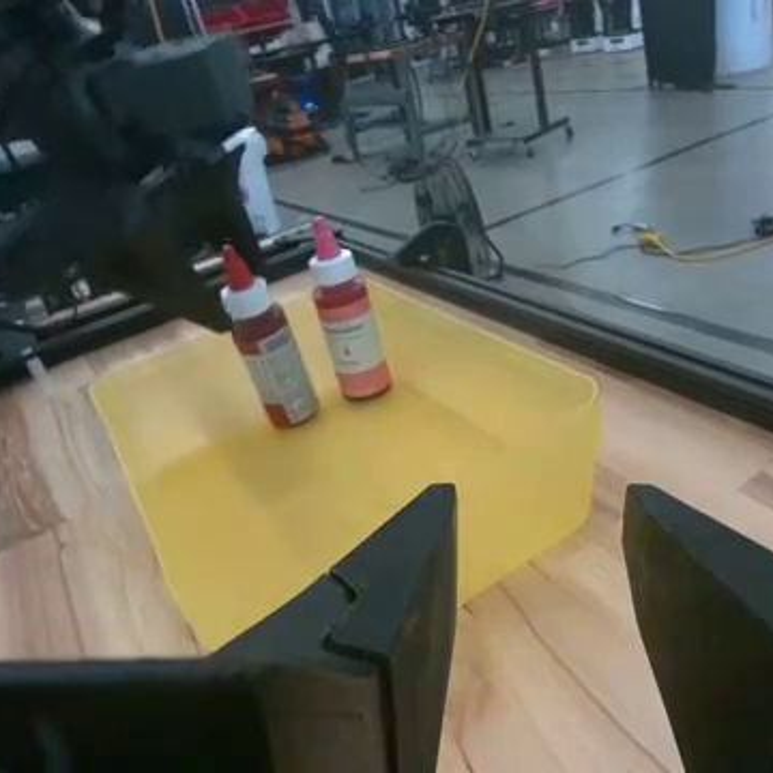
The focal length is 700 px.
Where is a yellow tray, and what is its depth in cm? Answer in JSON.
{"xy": [265, 497], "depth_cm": 39.1}
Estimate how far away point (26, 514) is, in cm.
42.4
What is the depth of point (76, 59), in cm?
31.5
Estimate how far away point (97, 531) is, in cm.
39.3
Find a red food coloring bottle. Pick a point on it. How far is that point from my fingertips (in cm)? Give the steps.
Where the fingertips would meet: at (543, 508), depth ≈ 10.9 cm
Red food coloring bottle: at (265, 342), depth ≈ 41.8 cm
Forward = object depth - fingertip depth = 41.8 - 10.9 = 30.9 cm
Right of the fingertips ≈ -13.7 cm
Down from the fingertips ≈ -4.7 cm
Distance = √(forward² + right² + down²) = √(30.9² + (-13.7)² + (-4.7)²) = 34.1 cm
